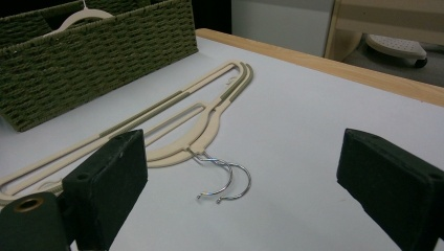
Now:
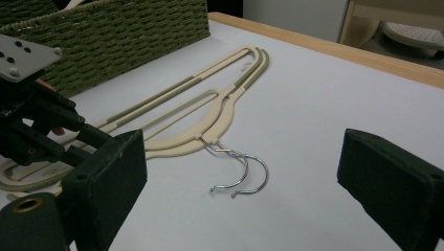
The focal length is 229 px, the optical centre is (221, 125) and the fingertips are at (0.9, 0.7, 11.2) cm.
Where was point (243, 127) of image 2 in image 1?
[228, 137]
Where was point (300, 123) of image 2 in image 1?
[282, 133]
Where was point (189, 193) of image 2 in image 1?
[177, 200]
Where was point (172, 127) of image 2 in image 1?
[161, 139]
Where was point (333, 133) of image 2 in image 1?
[317, 140]
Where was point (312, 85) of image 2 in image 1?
[293, 96]
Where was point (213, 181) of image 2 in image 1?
[199, 189]
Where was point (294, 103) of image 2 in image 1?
[277, 113]
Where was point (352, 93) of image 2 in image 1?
[330, 103]
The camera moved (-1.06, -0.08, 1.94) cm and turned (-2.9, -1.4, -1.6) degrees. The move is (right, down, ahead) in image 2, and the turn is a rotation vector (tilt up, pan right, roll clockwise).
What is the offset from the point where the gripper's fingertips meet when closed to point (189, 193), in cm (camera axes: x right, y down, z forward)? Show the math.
In image 1: (177, 200)
Lens distortion: small
Corrected for the turn = (177, 200) rotated by (2.9, 1.4, 1.6) degrees = (182, 186)
Disparity in x = 182 - 189 = -7 px, too small to triangulate
Depth ≈ 22.5 cm
Right of the camera = (x - centre x) * depth / focal length = (189 - 221) * 22.5 / 229 = -3.1 cm
Down from the camera = (y - centre y) * depth / focal length = (193 - 125) * 22.5 / 229 = 6.7 cm
Offset = (right, down, depth) - fingertips = (-3.1, 6.7, 22.5) - (0.9, 0.7, 11.2) = (-4.0, 6.0, 11.3) cm
Is that point where the fingertips would close? no
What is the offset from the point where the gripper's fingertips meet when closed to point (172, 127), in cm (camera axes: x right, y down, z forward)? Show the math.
In image 1: (161, 139)
Lens distortion: small
Corrected for the turn = (161, 139) rotated by (2.9, 1.4, 1.6) degrees = (167, 126)
Disparity in x = 167 - 172 = -5 px, too small to triangulate
Depth ≈ 29.9 cm
Right of the camera = (x - centre x) * depth / focal length = (172 - 221) * 29.9 / 229 = -6.4 cm
Down from the camera = (y - centre y) * depth / focal length = (127 - 125) * 29.9 / 229 = 0.3 cm
Offset = (right, down, depth) - fingertips = (-6.4, 0.3, 29.9) - (0.9, 0.7, 11.2) = (-7.3, -0.4, 18.7) cm
Is that point where the fingertips would close? no
